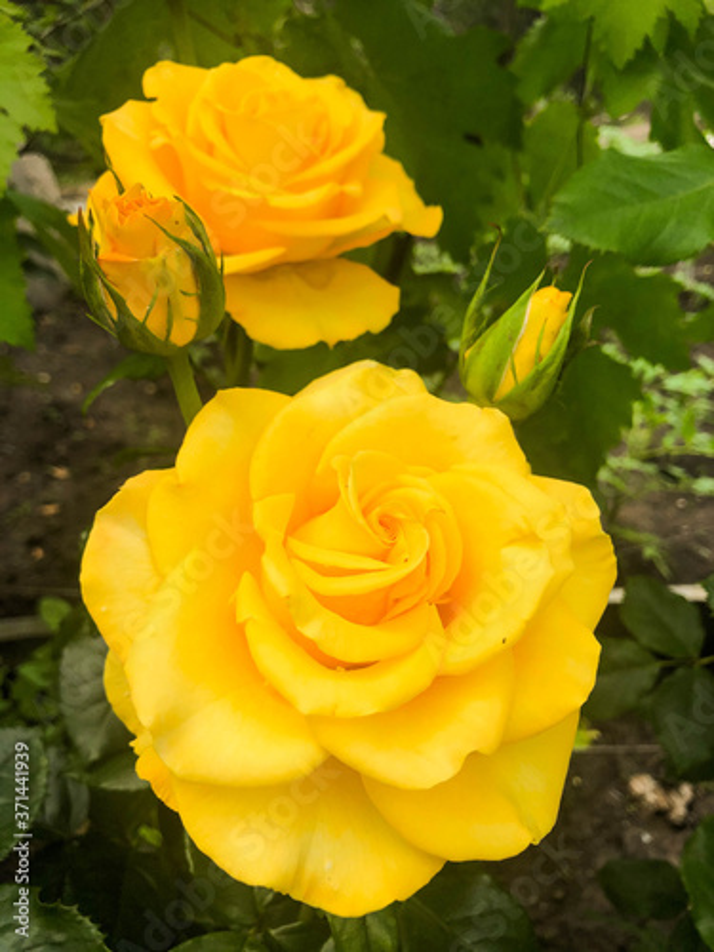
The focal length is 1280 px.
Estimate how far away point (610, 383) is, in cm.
38.7
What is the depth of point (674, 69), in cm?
35.3
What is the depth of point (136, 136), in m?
0.31
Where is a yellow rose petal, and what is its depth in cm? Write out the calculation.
Pixel: (307, 840)
Edges: (178, 802), (433, 874)
Size in the image = √((433 − 178)² + (874 − 802)²) = 265 px
Real size ≈ 5.0 cm
Depth = focal length × real size / size in the image = 1280 × 5.0 / 265 = 24.2 cm
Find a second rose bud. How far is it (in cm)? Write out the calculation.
Pixel: (149, 269)
Edges: (101, 178), (187, 343)
Size in the image = √((187 − 101)² + (343 − 178)²) = 186 px
Real size ≈ 3.9 cm
Depth = focal length × real size / size in the image = 1280 × 3.9 / 186 = 26.8 cm
